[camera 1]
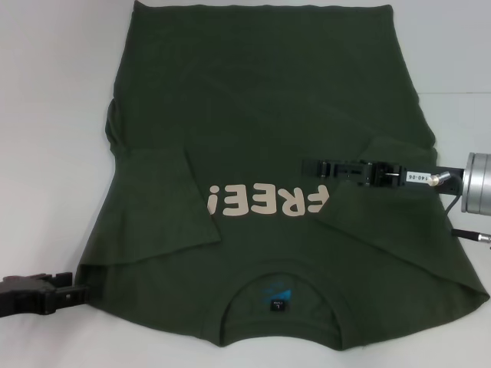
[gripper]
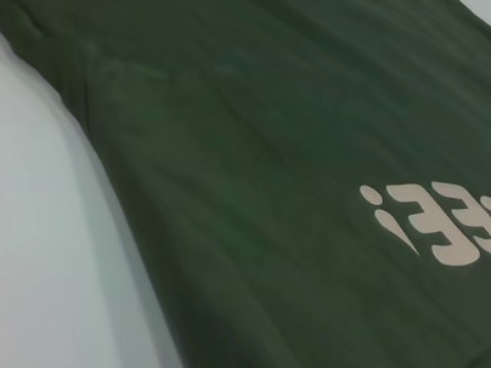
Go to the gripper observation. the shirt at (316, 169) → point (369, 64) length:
155 millimetres.
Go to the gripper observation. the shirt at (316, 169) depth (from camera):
360 millimetres.
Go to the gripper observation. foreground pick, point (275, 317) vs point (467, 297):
Point (275, 317).
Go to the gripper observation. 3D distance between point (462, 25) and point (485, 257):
338 millimetres.
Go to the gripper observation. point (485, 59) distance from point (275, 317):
423 millimetres.
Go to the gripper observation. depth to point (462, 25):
662 millimetres.
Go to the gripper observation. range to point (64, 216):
255 millimetres.
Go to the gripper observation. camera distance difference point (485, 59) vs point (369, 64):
124 millimetres.
